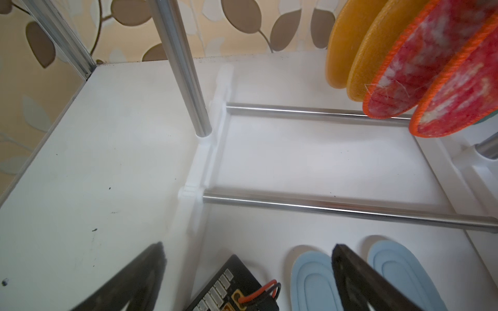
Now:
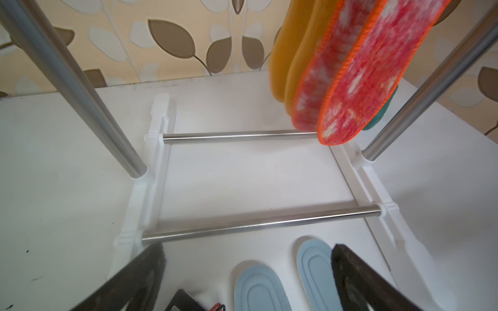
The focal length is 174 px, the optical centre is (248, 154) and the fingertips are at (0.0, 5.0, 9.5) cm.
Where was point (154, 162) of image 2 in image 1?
[217, 126]
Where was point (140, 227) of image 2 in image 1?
[202, 184]
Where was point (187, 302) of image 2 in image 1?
[240, 269]
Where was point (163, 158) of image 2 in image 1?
[224, 124]
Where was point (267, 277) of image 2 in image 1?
[328, 269]
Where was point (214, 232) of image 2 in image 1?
[273, 205]
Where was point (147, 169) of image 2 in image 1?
[212, 130]
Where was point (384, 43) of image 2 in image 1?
out of view
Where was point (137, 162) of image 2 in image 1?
[205, 122]
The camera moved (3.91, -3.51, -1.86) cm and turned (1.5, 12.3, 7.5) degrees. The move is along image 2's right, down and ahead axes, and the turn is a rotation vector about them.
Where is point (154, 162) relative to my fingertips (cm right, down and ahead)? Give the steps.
Same point in image 1: (217, 126)
Lens distortion: small, but non-square pixels can throw off triangulation
Depth by eye ~ 27.5 cm
Right of the camera ~ -15.0 cm
Down from the camera ~ 1.1 cm
Offset = (right, down, depth) - fingertips = (-15.0, 1.1, 27.5) - (0.0, 5.0, 9.5) = (-15.0, -3.9, 18.0) cm
Between the fingers? no
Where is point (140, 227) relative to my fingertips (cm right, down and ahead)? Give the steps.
Same point in image 1: (202, 184)
Lens distortion: small, but non-square pixels can throw off triangulation
Depth by eye ~ 22.3 cm
Right of the camera ~ -13.9 cm
Down from the camera ~ 8.7 cm
Offset = (right, down, depth) - fingertips = (-13.9, 8.7, 22.3) - (0.0, 5.0, 9.5) = (-13.9, 3.7, 12.8) cm
Between the fingers? no
